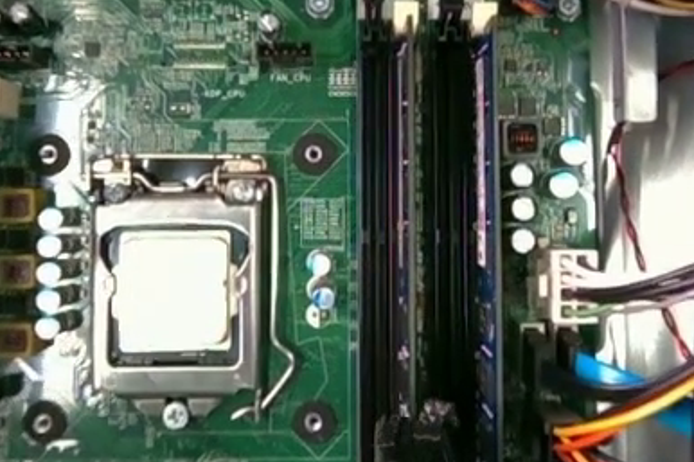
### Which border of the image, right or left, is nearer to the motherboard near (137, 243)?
left

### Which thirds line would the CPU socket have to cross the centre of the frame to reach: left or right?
right

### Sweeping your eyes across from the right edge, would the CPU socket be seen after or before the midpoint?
after

